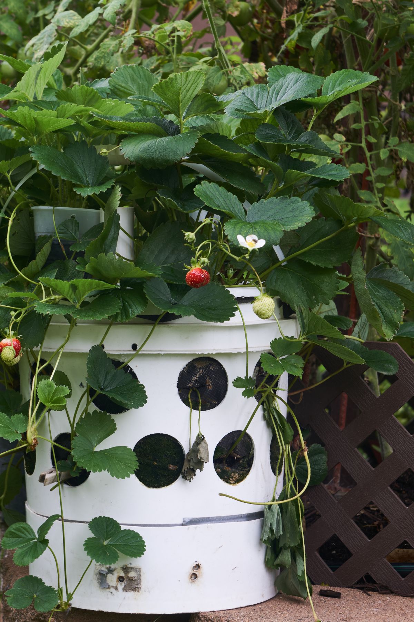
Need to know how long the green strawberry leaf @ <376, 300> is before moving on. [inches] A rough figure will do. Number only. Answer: 4
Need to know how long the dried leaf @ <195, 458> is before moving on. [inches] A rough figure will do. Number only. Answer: 2
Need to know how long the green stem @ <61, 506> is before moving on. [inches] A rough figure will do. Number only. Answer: 8
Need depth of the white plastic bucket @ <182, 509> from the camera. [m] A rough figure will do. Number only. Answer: 1.03
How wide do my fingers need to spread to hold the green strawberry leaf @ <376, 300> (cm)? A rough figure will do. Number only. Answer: 6
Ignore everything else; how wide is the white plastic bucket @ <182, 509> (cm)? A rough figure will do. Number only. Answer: 28
